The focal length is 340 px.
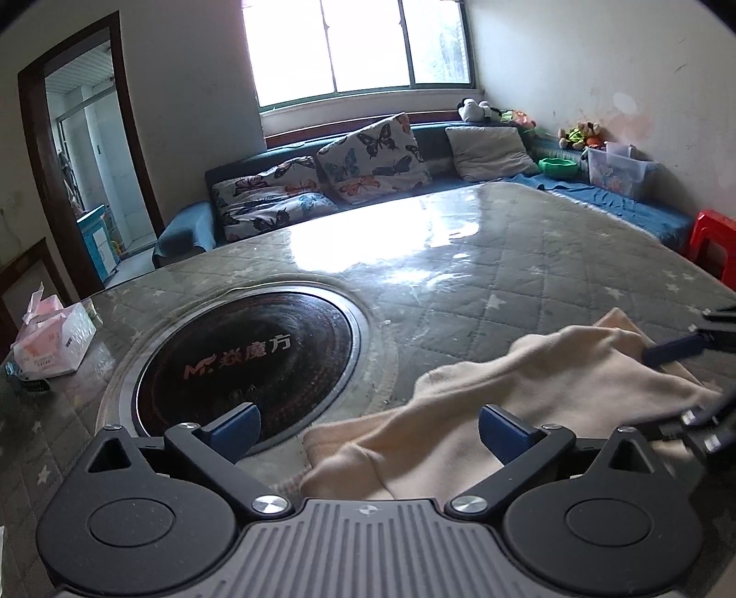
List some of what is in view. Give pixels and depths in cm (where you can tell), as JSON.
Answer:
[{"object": "tissue pack", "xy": [51, 345]}, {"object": "red stool", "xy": [713, 239]}, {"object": "cream garment", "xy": [529, 396], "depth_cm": 20.0}, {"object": "round black hotplate", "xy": [244, 354], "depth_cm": 30.7}]

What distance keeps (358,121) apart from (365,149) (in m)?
0.63

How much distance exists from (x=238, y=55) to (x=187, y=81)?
1.081 feet

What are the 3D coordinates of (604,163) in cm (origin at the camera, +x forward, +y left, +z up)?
(148.7, -136.5, 94.5)

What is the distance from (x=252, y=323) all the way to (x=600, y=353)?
0.33 meters

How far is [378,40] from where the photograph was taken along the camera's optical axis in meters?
2.14

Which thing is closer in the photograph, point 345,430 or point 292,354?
point 345,430

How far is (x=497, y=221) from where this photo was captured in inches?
18.93

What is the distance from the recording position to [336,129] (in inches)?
84.36

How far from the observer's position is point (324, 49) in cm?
208.2

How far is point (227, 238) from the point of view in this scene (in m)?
1.55

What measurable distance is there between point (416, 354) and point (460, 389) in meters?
0.07

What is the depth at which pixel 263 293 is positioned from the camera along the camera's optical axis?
1.303 feet

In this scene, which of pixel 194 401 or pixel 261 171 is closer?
pixel 194 401

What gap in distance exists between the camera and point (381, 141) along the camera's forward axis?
1.79 metres

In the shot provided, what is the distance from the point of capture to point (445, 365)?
0.25m

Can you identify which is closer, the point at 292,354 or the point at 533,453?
the point at 533,453

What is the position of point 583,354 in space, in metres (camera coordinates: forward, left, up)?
(0.214, -0.155, -0.021)
